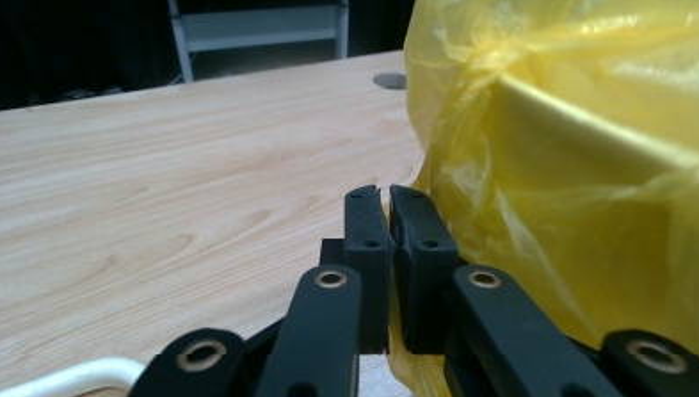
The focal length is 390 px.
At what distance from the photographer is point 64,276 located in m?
0.20

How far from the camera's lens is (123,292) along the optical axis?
199mm

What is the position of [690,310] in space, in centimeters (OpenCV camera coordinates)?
(6.6, 2.2, 7.5)

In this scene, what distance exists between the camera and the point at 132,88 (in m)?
1.73

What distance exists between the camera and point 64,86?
5.473ft

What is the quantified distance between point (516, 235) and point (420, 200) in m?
0.03

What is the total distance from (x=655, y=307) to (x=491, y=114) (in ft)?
0.18

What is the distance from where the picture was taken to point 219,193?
26.7 cm

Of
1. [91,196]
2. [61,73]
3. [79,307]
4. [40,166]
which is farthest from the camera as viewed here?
[61,73]

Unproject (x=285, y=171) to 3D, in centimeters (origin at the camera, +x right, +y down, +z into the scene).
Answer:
(-4.8, -2.0, 29.2)

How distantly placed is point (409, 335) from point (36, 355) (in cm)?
18.2

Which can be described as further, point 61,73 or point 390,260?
point 61,73

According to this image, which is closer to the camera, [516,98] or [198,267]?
[516,98]

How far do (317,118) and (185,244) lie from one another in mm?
180

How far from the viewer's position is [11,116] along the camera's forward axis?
33.4cm

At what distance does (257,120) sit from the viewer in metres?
0.35

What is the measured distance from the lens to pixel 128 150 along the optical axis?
30.3cm

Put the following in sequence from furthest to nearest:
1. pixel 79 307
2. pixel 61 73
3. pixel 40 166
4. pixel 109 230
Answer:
pixel 61 73
pixel 40 166
pixel 109 230
pixel 79 307

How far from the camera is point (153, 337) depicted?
0.18 meters

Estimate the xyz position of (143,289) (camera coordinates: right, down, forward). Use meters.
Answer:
(-0.109, 0.048, 0.201)

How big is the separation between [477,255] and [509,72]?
1.85 inches

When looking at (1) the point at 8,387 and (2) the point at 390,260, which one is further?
(1) the point at 8,387

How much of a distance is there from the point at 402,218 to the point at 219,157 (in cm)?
24.2
